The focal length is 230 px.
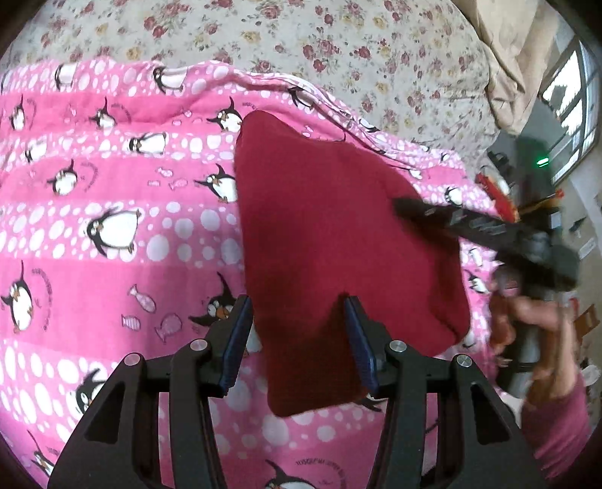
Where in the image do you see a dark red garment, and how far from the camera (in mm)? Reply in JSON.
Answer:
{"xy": [339, 241], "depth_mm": 140}

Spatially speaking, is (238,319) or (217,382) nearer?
(217,382)

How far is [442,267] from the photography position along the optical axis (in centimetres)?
16.2

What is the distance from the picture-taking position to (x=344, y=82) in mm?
330

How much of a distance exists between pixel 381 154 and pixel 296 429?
0.428m

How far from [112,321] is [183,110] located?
10.78 inches

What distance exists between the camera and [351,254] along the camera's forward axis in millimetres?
139

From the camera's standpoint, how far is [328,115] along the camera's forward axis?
1.057 feet

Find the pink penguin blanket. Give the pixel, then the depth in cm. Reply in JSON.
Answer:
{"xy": [112, 226], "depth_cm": 14.7}

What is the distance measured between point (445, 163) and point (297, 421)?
1.927 feet

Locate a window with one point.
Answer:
(566, 112)

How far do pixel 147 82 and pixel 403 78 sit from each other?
46.7 cm

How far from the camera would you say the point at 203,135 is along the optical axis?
0.260 m

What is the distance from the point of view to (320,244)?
136 mm

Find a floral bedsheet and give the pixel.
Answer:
[339,44]

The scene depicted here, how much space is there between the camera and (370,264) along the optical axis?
5.56 inches

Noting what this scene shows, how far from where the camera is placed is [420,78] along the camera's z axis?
38.1 cm

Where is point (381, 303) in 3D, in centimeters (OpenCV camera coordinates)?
(4.8, 3.5, 13.3)

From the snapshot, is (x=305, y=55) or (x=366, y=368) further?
(x=305, y=55)

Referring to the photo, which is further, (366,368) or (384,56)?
(384,56)

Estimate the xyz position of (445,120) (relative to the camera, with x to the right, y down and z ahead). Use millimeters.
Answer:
(372, -319, 455)
